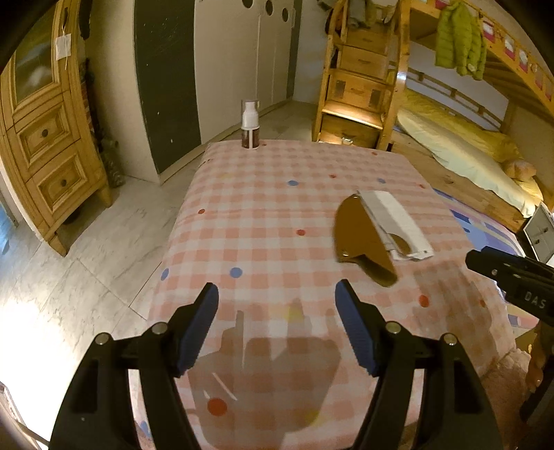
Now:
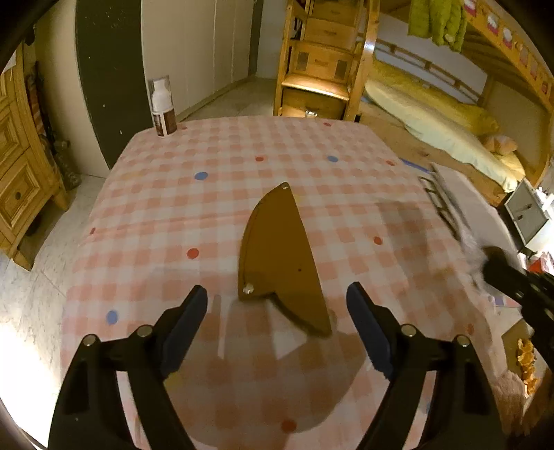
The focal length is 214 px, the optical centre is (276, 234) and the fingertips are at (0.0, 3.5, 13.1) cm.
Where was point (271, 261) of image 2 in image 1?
[356, 239]
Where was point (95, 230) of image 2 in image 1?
[204, 211]
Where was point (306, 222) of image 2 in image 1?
[373, 220]
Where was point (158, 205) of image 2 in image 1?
[263, 199]
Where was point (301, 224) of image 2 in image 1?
[371, 221]
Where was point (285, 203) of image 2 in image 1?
[358, 207]
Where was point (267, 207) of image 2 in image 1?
[346, 208]
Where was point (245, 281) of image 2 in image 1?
[342, 249]
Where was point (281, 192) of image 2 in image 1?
[353, 199]
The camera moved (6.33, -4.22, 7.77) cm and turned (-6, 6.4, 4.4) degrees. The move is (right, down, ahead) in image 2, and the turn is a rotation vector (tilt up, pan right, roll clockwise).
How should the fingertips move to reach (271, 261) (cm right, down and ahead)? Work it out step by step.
In image 1: (356, 239)
Lens distortion: too large to triangulate
Estimated depth: about 14.7 cm
Right of the camera = (x - centre x) * depth / focal length = (271 - 276) * 14.7 / 214 = -0.3 cm
Down from the camera = (y - centre y) * depth / focal length = (261 - 234) * 14.7 / 214 = 1.9 cm
From the fingertips = (right, down, depth) - fingertips = (-0.3, 1.9, 14.7) - (0.0, 3.5, 13.1) = (-0.3, -1.6, 1.6) cm
Would the fingertips close on that exact spot? no
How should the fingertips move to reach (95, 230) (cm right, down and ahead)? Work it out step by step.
In image 1: (204, 211)
Lens distortion: too large to triangulate
Estimated depth: about 15.7 cm
Right of the camera: about -18.2 cm
Down from the camera: about -0.4 cm
From the fingertips = (right, down, depth) - fingertips = (-18.2, -0.4, 15.7) - (0.0, 3.5, 13.1) = (-18.2, -3.9, 2.6) cm
Would the fingertips close on that exact spot? no
